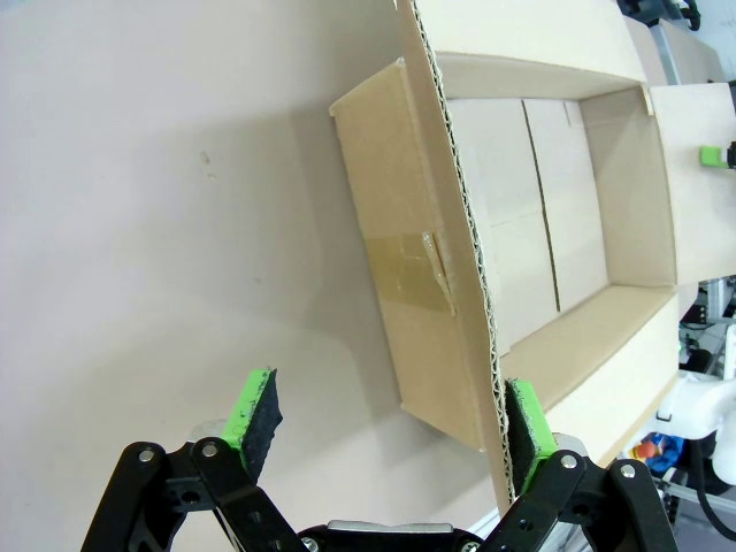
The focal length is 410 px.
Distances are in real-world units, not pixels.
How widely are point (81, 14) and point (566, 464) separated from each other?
0.389 metres

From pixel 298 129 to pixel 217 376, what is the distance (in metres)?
0.189

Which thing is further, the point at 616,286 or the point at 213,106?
the point at 616,286

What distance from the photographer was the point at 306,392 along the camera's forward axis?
298mm

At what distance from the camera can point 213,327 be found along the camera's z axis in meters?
0.264

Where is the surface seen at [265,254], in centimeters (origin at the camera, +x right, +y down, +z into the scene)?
(-7.8, -3.0, 28.3)

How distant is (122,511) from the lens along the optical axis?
0.237 ft

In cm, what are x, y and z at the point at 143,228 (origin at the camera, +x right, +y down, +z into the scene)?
(-15.2, -4.5, 24.0)

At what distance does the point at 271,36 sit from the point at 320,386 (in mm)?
278

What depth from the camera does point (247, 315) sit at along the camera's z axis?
27.6 centimetres

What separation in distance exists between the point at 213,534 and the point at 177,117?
30.0 cm

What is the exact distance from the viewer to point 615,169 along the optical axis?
422 mm

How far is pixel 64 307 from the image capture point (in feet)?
0.699

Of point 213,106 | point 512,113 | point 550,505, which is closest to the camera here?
point 550,505

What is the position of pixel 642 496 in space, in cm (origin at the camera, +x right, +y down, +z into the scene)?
(6.5, 4.8, 7.8)

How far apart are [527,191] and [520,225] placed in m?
0.039

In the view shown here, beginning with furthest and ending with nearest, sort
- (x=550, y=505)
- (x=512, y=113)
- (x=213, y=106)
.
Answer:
(x=512, y=113) > (x=213, y=106) > (x=550, y=505)

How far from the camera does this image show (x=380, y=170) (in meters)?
0.263

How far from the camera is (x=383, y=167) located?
258 mm

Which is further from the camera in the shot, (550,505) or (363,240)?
(363,240)

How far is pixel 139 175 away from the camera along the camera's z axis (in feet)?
0.779

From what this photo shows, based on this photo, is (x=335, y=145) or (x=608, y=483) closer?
(x=608, y=483)

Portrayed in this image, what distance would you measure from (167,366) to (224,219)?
107 mm
